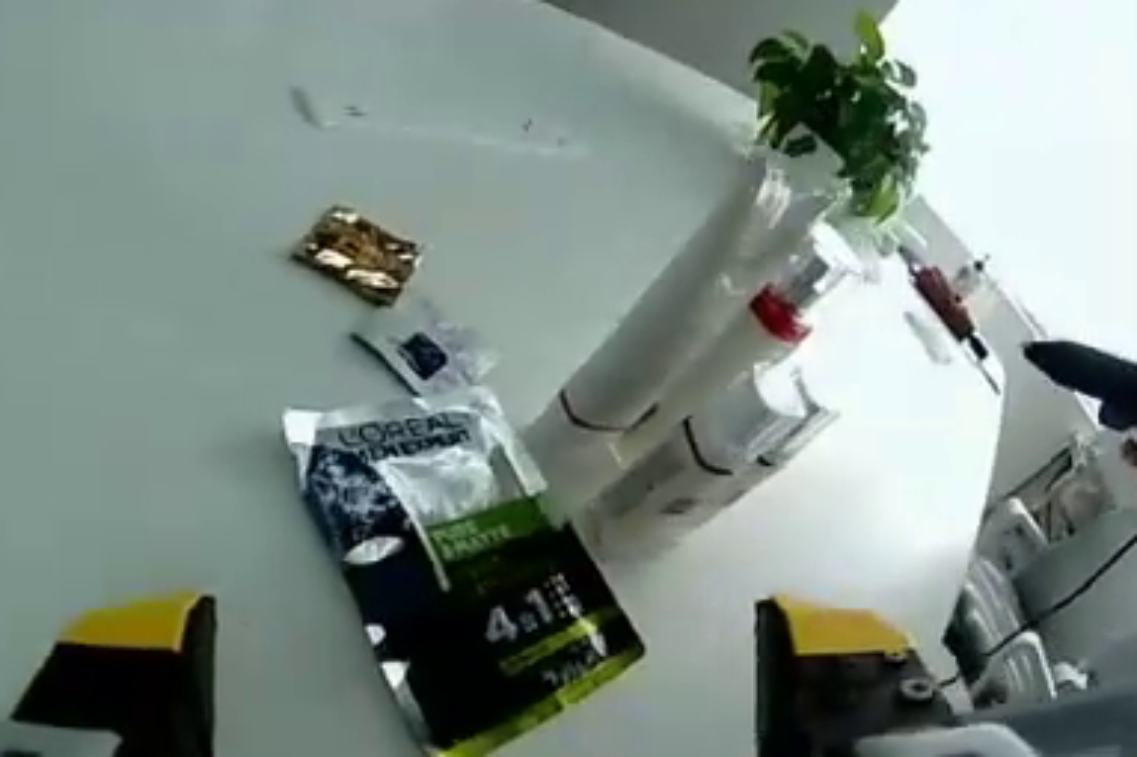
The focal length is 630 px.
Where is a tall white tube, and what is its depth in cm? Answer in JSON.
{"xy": [675, 319], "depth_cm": 25.2}
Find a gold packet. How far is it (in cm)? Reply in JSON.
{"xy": [360, 247], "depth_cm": 35.4}
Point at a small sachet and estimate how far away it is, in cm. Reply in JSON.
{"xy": [420, 351], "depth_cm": 32.1}
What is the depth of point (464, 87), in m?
0.608
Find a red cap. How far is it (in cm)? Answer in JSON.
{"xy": [785, 313], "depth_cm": 26.2}
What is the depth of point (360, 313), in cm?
32.4
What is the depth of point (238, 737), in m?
0.161
